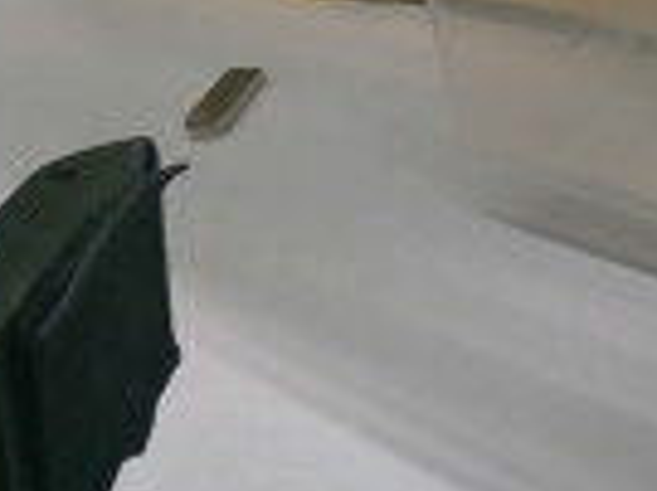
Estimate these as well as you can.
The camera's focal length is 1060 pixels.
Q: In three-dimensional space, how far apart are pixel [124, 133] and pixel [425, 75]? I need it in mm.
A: 92
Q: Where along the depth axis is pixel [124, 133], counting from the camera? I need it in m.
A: 0.322
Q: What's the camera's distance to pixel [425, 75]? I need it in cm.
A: 31.9
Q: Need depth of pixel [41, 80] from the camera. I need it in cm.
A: 36.5
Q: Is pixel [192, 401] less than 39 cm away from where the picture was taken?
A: Yep.
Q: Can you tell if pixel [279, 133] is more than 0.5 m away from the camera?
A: Nope.
